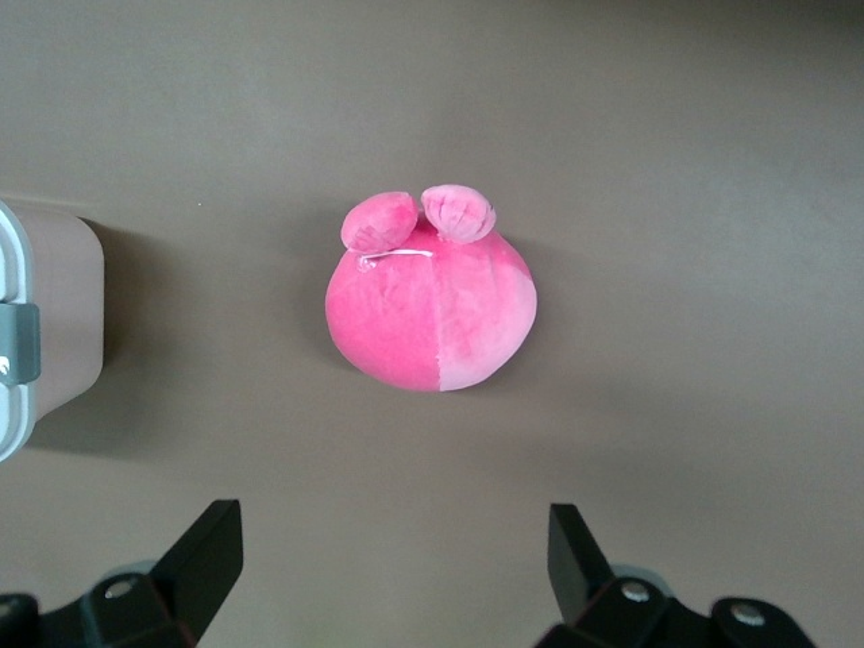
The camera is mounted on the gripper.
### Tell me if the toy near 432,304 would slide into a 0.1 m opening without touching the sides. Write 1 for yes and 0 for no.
0

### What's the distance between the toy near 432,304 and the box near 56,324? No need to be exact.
The distance separating the toy near 432,304 and the box near 56,324 is roughly 0.34 m.

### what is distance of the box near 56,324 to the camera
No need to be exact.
The scene depth at the box near 56,324 is 0.46 m.

